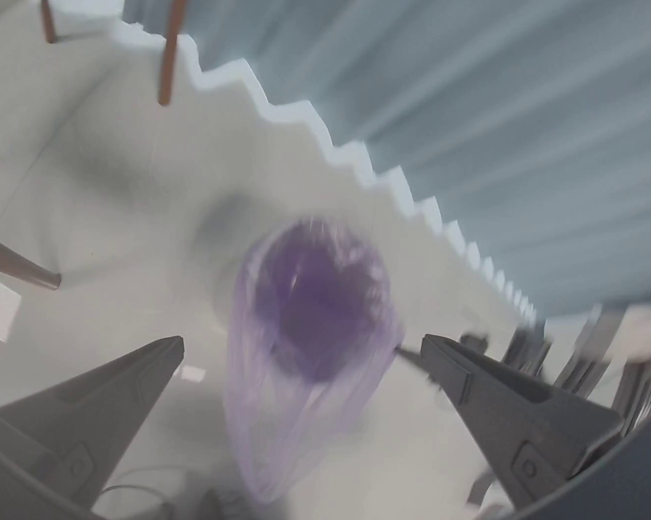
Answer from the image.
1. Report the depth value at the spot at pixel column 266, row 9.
34.5 centimetres.
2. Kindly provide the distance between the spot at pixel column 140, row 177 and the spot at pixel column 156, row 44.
Close to 36.7 centimetres.
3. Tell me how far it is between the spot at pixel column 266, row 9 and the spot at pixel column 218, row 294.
Around 57.6 centimetres, point to point.
